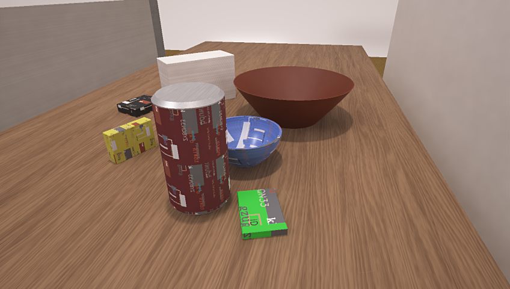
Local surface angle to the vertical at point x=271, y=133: 25°
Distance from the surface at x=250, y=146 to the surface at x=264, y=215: 14.6 cm
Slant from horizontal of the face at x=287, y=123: 51°
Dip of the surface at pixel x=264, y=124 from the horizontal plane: 74°
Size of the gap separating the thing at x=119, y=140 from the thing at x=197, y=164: 10.7 cm
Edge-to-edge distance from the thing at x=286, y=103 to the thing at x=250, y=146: 2.6 cm
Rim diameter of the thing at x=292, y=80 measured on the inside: 19.8 cm
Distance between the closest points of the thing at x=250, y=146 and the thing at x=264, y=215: 4.1 cm
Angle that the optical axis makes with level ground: 28°
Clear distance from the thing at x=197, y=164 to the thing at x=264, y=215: 0.7 cm
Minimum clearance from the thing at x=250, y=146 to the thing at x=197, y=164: 1.1 cm
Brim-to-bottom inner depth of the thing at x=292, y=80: 6.1 cm
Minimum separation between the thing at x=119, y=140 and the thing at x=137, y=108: 11.2 cm
